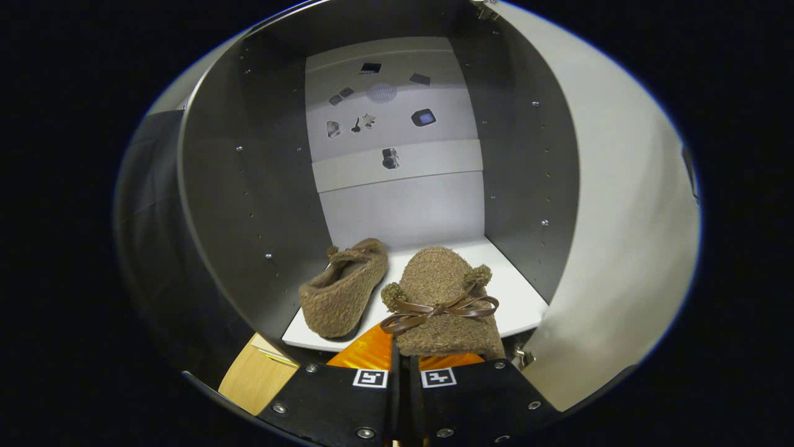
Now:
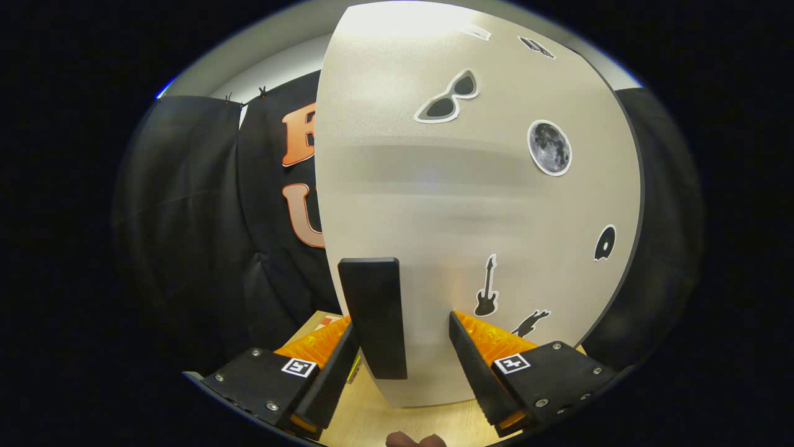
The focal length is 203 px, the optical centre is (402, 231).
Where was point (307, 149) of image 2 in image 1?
hidden
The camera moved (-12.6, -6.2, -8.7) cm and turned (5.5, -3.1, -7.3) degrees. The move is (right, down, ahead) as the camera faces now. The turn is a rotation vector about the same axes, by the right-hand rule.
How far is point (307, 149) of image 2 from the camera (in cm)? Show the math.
Match in image 1: hidden, so can't triangulate
Estimated depth ≈ 68.3 cm
